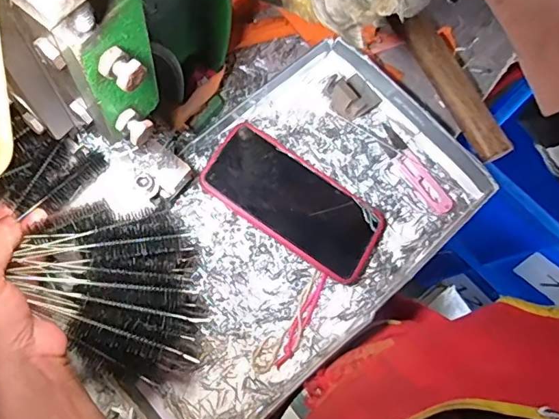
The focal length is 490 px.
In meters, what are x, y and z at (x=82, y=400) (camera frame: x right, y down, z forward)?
(-0.121, 0.118, 0.292)

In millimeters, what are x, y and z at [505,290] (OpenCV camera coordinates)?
(405, 146, 945)

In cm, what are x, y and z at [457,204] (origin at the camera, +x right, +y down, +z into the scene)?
(16.6, -0.5, 48.7)

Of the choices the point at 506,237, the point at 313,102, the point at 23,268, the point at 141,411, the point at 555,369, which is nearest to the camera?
the point at 555,369

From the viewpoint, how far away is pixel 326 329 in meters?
0.435

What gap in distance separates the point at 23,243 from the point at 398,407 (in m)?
0.257

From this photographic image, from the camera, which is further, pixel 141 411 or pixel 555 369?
pixel 141 411

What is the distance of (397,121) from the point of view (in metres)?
0.501

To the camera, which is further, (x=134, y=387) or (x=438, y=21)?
(x=438, y=21)

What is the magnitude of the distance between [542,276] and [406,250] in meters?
0.502

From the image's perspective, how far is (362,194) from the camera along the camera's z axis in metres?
0.473

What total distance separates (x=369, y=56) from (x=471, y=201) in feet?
0.556

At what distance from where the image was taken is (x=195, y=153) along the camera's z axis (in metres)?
0.431

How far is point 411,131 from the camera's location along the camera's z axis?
49.8cm

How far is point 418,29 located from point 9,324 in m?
0.450

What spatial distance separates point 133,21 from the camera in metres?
0.209

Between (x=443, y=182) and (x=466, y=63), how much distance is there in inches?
5.66

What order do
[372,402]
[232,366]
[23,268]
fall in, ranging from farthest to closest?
[232,366]
[372,402]
[23,268]

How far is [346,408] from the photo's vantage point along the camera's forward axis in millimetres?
345

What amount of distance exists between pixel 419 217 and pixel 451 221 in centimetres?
3.0

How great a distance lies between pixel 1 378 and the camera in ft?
0.844

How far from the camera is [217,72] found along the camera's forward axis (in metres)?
0.444

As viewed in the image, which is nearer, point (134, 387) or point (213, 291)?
point (134, 387)
